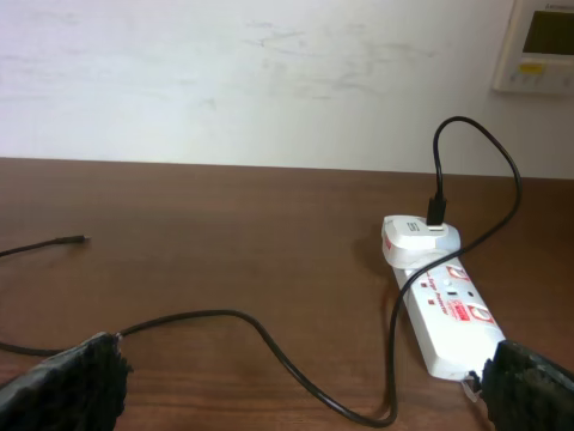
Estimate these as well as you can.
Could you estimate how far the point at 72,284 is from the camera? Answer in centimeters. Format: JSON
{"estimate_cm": 36.9}
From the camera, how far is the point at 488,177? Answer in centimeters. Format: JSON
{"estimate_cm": 62.7}
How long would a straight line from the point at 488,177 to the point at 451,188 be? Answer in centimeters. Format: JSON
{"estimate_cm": 9.6}
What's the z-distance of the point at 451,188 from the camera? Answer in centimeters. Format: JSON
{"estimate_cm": 58.4}
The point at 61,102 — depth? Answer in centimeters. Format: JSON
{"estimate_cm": 57.0}
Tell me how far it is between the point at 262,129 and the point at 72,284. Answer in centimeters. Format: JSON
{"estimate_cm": 33.6}
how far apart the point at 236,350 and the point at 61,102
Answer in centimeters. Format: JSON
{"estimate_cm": 47.0}
